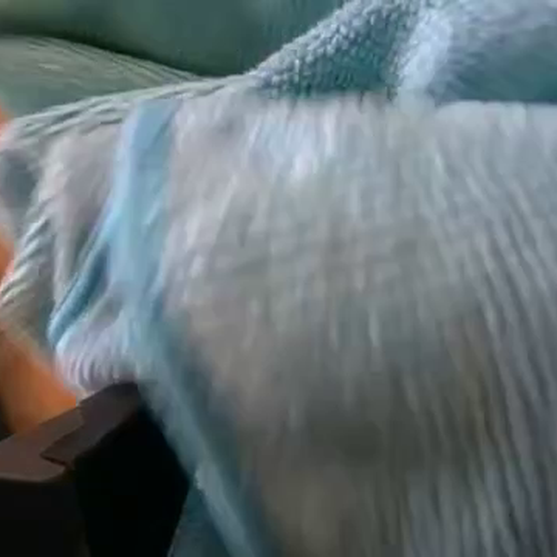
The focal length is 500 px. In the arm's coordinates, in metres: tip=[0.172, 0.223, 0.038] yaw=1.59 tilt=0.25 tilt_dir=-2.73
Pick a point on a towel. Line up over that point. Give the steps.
Towel: at (457, 307)
Spot straight below the gripper: (385, 370)
Gap right in the picture: about 0.010 m
Gap up in the picture: about 0.021 m
Picture right, in the arm's axes = (cos(yaw), sin(yaw)) = (cos(1.59), sin(1.59)) = (-0.019, 1.000)
Picture up, in the arm's axes = (-sin(yaw), cos(yaw)) = (-1.000, -0.019)
Move = gap right * picture right + gap up * picture up = 0.010 * (-0.019, 1.000) + 0.021 * (-1.000, -0.019) = (-0.021, 0.010) m
Target = tip + move = (0.172, 0.223) + (-0.021, 0.010) = (0.151, 0.233) m
Length of the move = sqrt((-0.021)^2 + 0.010^2) = 0.023 m
Lined up already (within 0.02 m)? 0.023 >= 0.02, so no
